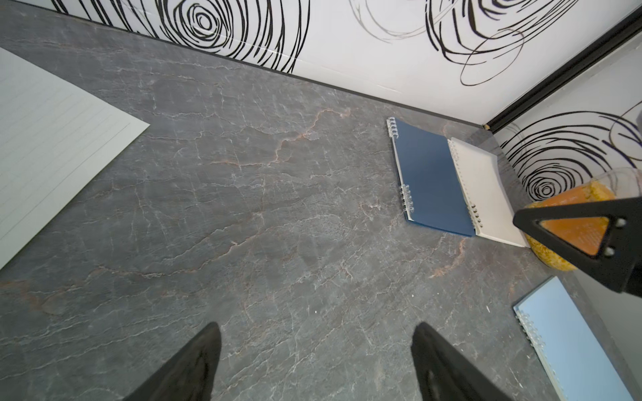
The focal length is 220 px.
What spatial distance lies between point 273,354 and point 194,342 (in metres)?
0.147

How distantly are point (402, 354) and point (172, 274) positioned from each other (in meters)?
0.248

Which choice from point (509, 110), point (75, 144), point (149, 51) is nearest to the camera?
point (75, 144)

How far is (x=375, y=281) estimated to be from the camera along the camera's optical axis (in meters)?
0.275

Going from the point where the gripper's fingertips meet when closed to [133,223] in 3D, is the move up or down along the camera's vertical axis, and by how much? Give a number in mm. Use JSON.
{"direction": "up", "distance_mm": 33}

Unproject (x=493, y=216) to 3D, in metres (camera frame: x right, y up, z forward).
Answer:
(0.341, -0.025, 0.439)

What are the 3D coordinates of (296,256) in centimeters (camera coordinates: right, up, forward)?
(-2.5, -5.6, 24.8)

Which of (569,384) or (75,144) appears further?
(569,384)

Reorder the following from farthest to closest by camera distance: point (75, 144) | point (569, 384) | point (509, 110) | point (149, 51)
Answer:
point (509, 110) > point (569, 384) > point (149, 51) > point (75, 144)

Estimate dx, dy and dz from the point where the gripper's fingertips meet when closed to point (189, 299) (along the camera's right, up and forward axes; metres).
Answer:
(-0.111, -0.028, 0.098)

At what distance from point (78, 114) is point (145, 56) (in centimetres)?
10.9

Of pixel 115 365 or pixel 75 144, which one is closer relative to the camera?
pixel 115 365

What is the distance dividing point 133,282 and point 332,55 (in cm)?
41.9

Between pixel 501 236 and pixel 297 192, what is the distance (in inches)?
15.75

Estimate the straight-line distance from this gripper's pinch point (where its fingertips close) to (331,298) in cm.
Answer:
15.7

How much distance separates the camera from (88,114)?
0.222 meters

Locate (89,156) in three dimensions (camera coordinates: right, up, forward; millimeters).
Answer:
(-211, 40, 206)

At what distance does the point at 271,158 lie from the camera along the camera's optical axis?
0.949 ft

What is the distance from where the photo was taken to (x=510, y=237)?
43.2cm

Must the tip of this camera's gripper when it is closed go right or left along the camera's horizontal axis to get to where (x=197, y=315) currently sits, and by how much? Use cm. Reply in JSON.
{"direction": "left", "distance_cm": 10.3}

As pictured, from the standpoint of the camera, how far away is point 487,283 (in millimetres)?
359

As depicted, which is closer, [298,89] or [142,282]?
[142,282]

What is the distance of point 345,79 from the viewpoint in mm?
446

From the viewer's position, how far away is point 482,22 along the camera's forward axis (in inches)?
16.05

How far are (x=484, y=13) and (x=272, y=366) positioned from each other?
58.9 cm

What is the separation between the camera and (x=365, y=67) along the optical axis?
0.436 meters

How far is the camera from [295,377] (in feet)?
0.657
